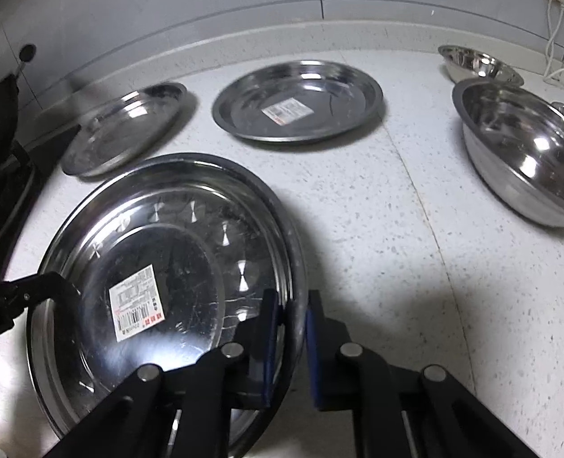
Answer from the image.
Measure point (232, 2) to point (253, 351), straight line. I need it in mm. 433 millimeters
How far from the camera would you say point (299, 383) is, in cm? 12.4 centimeters
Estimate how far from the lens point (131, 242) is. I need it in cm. 17.4 centimeters
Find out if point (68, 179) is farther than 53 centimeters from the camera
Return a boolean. False
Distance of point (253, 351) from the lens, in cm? 7.8 centimeters
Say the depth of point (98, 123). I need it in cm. 31.8 centimeters
